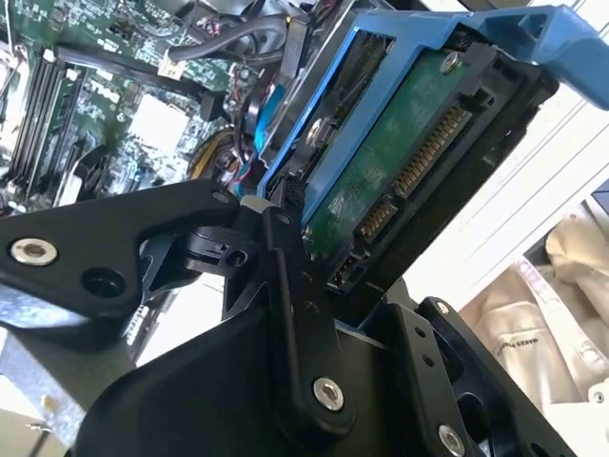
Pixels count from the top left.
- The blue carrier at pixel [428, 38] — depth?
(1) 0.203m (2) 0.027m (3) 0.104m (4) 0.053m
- (3) 0.104m
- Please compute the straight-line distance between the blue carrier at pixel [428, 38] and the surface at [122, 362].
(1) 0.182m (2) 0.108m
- (2) 0.108m
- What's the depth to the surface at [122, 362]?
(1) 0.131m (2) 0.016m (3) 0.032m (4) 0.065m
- (4) 0.065m
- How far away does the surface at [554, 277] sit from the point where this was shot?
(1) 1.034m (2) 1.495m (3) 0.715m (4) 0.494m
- (3) 0.715m
